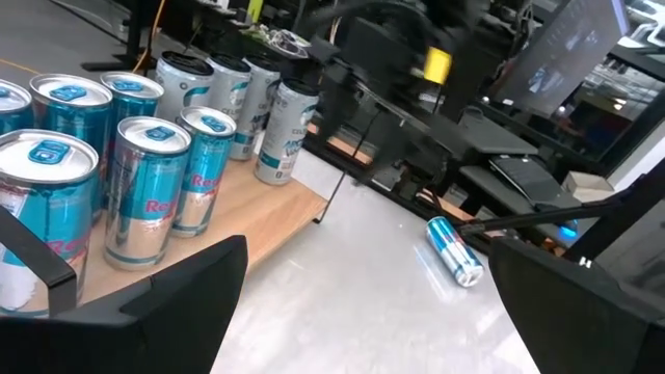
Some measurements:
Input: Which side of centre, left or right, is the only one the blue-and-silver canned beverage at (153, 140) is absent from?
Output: Right.
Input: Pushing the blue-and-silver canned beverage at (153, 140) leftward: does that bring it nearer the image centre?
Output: No.
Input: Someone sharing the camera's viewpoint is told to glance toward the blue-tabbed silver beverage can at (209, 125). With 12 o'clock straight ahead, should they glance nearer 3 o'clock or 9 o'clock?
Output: 9 o'clock.
